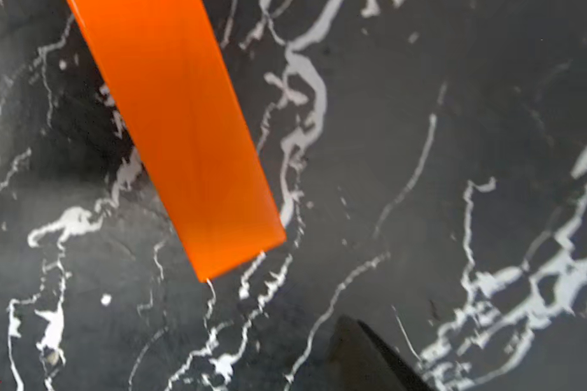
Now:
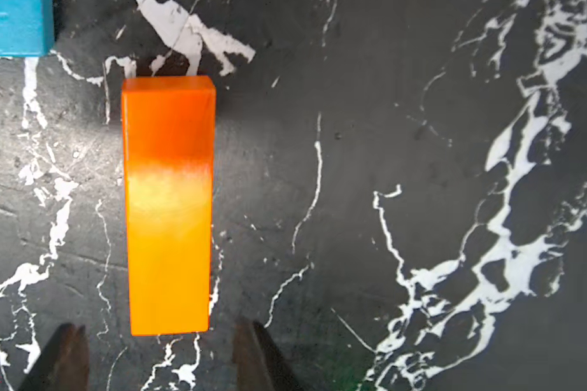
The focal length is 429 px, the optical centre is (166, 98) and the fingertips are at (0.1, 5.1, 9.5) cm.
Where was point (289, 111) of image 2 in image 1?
[417, 74]
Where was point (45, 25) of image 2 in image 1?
out of view
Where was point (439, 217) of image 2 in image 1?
[518, 220]
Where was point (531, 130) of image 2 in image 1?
out of view
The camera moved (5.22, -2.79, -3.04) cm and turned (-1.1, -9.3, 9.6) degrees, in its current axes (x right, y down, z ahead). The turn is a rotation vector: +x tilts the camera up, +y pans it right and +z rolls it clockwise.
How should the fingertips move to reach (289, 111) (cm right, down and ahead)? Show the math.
Same point in image 1: (417, 74)
Lens distortion: small
Without the rotation = (417, 74) rotated by (1.1, 9.3, -9.6) degrees = (512, 9)
Shift in x = 512 - 289 = 223 px
Pixels from centre = 512 - 166 = 346 px
Depth = (focal length · move right - pixels from centre · move ahead) / shift = (429 · 5.22 - 346 · (-3.04)) / 223 = (2239.38 - (-1051.84)) / 223 = 3291.22 / 223 = 14.8 cm
Right of the camera = (x - centre x) · depth / focal length = (289 - 166) · 14.8 / 429 = 4.2 cm
Down from the camera = (y - centre y) · depth / focal length = (111 - 98) · 14.8 / 429 = 0.4 cm
Offset = (right, down, depth) - fingertips = (4.2, 0.4, 14.8) - (0.1, 5.1, 9.5) = (4.1, -4.7, 5.3) cm
Is that point where the fingertips would close? no
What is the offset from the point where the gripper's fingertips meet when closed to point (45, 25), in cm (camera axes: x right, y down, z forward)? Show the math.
Same point in image 1: out of view, so can't triangulate
Depth ≈ 12.2 cm
Right of the camera ≈ -3.4 cm
Down from the camera ≈ -1.9 cm
Offset = (right, down, depth) - fingertips = (-3.4, -1.9, 12.2) - (0.1, 5.1, 9.5) = (-3.5, -7.0, 2.7) cm
Is that point where the fingertips would close? no
